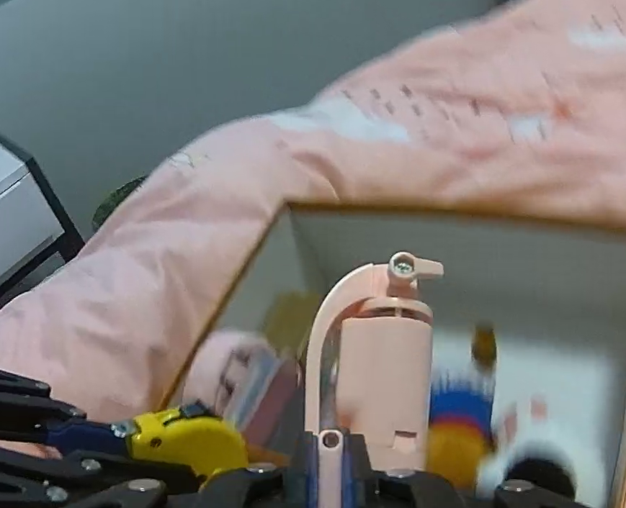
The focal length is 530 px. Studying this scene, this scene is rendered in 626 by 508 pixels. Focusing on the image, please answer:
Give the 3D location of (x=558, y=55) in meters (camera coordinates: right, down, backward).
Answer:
(0.375, -0.318, -0.739)

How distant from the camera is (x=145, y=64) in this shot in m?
1.426

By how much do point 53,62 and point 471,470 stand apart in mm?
1419

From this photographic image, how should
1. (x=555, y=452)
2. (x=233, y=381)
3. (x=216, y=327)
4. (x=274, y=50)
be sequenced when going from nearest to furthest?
(x=555, y=452)
(x=233, y=381)
(x=216, y=327)
(x=274, y=50)

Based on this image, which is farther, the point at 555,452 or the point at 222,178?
the point at 222,178

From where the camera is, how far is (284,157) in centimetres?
55.5

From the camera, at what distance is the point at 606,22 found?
2.689ft

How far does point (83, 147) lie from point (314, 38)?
82.2 centimetres

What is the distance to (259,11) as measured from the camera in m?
1.559

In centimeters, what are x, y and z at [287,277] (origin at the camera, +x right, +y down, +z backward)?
(-2.3, 2.0, -47.1)

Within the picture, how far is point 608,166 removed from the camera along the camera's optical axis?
0.477 m

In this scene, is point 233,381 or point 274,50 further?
point 274,50

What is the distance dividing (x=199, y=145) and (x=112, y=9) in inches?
38.88

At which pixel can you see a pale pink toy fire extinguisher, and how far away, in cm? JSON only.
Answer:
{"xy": [388, 367], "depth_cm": 15.9}

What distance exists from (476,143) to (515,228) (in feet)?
0.873

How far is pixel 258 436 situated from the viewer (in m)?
0.336

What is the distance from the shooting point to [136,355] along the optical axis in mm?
390

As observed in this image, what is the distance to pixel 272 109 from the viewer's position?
1.730m
